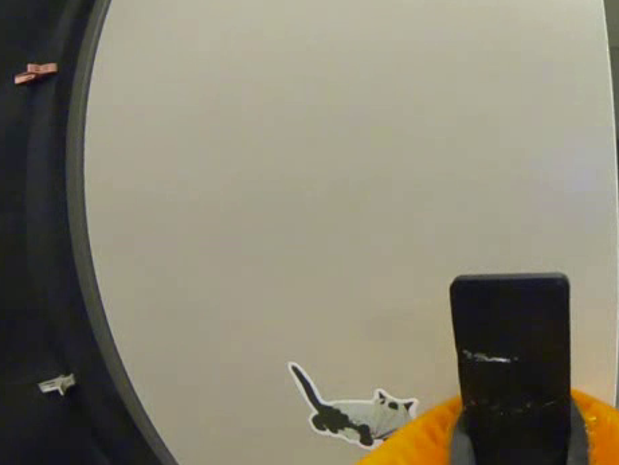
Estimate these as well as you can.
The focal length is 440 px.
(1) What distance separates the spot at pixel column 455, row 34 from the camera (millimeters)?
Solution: roughly 130 millimeters
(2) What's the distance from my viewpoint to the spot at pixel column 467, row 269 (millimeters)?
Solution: roughly 138 millimeters
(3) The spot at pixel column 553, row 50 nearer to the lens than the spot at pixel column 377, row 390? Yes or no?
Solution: yes
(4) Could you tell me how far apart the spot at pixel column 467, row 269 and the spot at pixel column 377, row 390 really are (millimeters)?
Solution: roughly 70 millimeters
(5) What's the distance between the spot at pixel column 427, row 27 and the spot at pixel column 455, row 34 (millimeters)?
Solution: roughly 11 millimeters
